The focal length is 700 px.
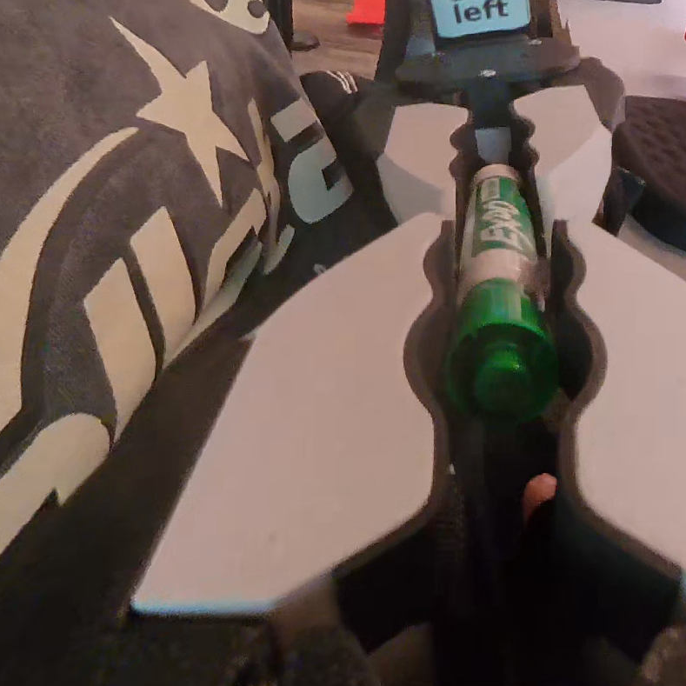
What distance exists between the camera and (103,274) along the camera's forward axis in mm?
182

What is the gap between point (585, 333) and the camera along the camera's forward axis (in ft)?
0.306

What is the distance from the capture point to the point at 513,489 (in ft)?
0.621

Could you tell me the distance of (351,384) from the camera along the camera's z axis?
9.0 centimetres

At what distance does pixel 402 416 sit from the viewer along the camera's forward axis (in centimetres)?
8.5

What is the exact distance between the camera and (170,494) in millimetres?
81

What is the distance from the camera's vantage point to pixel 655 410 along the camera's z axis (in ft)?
0.258
